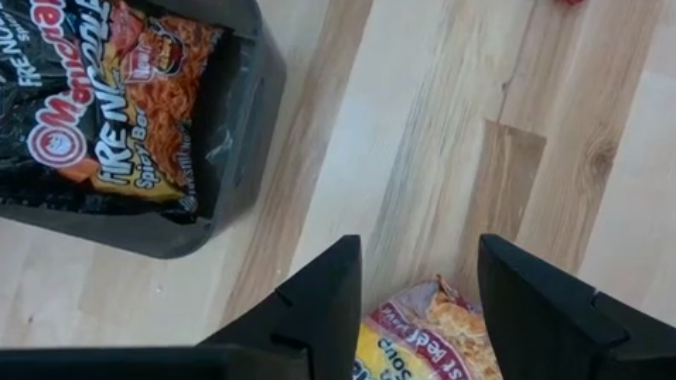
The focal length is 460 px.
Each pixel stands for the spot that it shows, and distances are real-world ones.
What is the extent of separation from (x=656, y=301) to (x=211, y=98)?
1.003 ft

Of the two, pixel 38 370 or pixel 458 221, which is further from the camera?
pixel 458 221

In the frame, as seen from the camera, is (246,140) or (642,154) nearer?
(246,140)

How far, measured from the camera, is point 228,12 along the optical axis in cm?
27.1

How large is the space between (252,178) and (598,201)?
0.213 metres

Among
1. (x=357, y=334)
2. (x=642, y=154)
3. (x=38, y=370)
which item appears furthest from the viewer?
(x=642, y=154)

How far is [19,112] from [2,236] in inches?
5.58

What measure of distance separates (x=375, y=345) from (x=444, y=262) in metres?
0.069

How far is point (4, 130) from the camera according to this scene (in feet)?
0.730

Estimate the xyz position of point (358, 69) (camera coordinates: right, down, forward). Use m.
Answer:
(0.014, -0.077, 0.293)

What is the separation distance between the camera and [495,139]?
28.1cm

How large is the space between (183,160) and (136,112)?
0.132 feet

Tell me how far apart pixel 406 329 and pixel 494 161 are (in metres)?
0.116

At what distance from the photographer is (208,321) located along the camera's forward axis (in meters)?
0.308

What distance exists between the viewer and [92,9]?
0.230 m

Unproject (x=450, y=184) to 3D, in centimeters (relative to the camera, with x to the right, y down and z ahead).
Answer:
(7.1, -0.4, 28.6)

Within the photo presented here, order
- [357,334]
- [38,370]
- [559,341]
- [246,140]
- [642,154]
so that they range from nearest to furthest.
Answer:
[38,370] → [559,341] → [357,334] → [246,140] → [642,154]

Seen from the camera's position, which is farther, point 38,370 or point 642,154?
point 642,154

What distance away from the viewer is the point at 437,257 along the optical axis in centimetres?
28.7

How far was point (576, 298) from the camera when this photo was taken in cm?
7.0

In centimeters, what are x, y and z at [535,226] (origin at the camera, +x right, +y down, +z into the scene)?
(12.4, 2.3, 27.9)

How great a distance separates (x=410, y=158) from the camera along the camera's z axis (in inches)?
11.38

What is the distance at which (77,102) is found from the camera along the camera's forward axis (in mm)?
231
